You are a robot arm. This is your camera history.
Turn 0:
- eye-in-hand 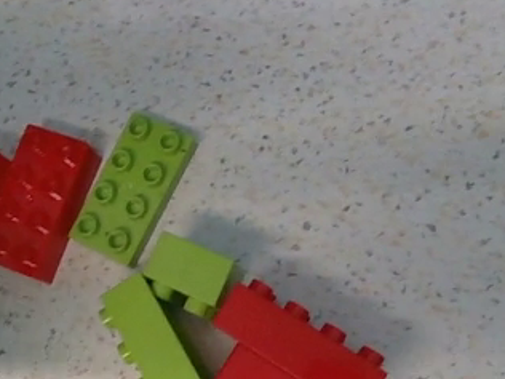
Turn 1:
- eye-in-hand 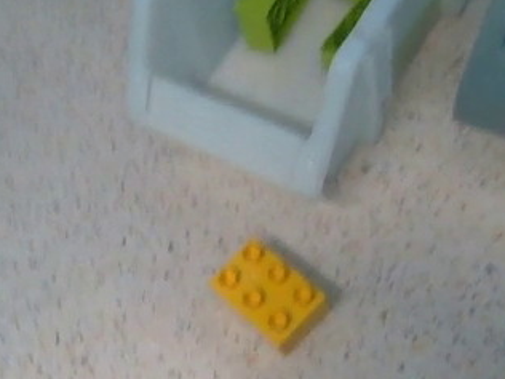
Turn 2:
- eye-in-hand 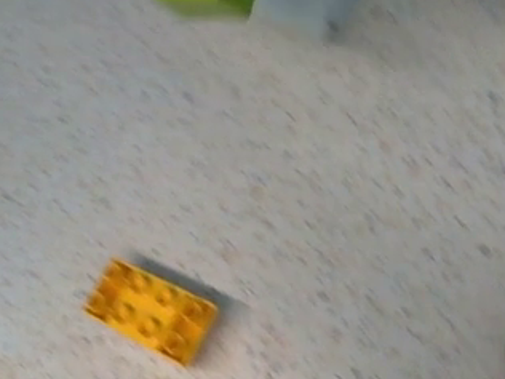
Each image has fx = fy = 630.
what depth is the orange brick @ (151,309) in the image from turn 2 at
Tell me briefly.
Roughly 29.1 cm.
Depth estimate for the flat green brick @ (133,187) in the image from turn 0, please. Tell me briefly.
That's 27.2 cm.
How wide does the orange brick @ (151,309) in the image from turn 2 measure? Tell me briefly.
The orange brick @ (151,309) in the image from turn 2: about 3.2 cm.
